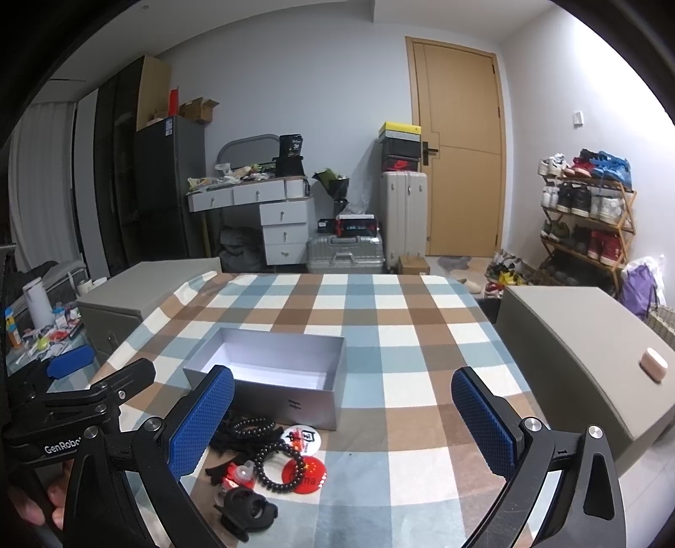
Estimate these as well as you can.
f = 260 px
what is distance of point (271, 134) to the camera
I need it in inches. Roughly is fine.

Roughly 72in.

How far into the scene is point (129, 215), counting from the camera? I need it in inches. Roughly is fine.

Roughly 69in.

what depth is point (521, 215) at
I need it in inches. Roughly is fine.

Roughly 73in.

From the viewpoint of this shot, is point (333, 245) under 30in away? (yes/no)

No.

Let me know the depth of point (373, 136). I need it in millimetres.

Roughly 1874mm.

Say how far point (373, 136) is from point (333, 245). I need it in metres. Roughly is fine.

Roughly 1.10m.

